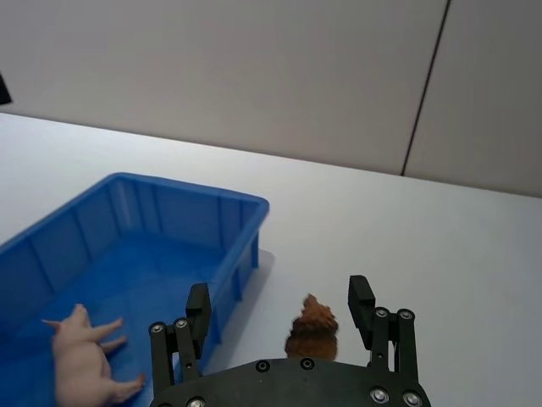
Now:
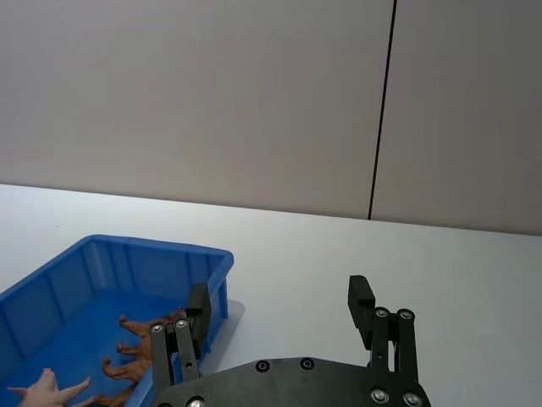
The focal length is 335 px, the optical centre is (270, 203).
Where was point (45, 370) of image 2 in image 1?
[77, 305]
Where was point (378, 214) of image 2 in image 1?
[412, 170]
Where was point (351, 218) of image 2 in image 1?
[385, 173]
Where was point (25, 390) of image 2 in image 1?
[59, 324]
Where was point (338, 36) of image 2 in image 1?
out of view
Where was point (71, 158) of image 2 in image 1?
[91, 92]
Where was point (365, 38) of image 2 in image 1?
out of view
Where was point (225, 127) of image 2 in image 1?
[258, 65]
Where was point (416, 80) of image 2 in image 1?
[484, 19]
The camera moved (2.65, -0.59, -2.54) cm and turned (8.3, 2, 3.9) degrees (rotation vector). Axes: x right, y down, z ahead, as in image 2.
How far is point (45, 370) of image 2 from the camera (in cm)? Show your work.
Match in image 1: (77, 305)
Lens distortion: small
Without the rotation = (77, 305) rotated by (-8.3, -2, -3.9) degrees = (58, 379)
Shift in x = 58 - 45 = 13 px
Pixels from centre = 58 - 270 = -212 px
Depth = (focal length * move right - pixels from centre * move ahead) / shift = (335 * 2.65 - (-212) * (-2.54)) / 13 = (887.75 - 538.48) / 13 = 349.27 / 13 = 26.9 cm
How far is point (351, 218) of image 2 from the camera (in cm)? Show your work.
Match in image 1: (385, 173)
Lens distortion: small
Without the rotation = (385, 173) rotated by (-8.3, -2, -3.9) degrees = (371, 214)
Shift in x = 371 - 351 = 20 px
Pixels from centre = 371 - 270 = 101 px
Depth = (focal length * move right - pixels from centre * move ahead) / shift = (335 * 2.65 - 101 * (-2.54)) / 20 = (887.75 - (-256.54)) / 20 = 1144.29 / 20 = 57.2 cm
